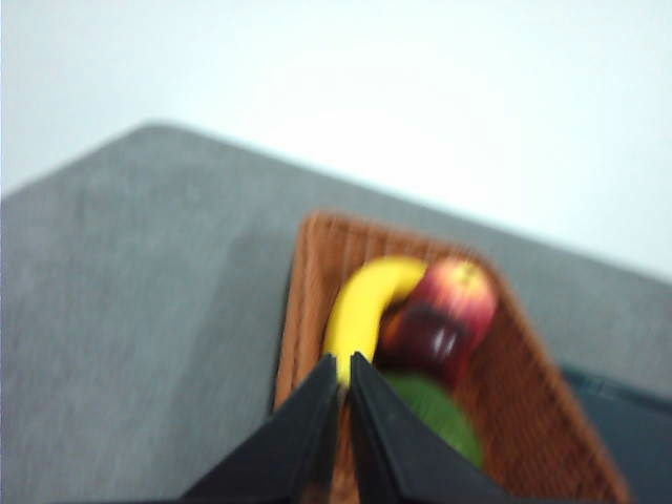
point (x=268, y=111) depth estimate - 71.0 cm
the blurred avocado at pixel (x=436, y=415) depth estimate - 26.2 cm
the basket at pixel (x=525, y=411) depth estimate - 32.9 cm
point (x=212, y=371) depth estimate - 32.8 cm
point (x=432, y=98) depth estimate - 68.7 cm
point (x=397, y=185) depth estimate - 75.4 cm
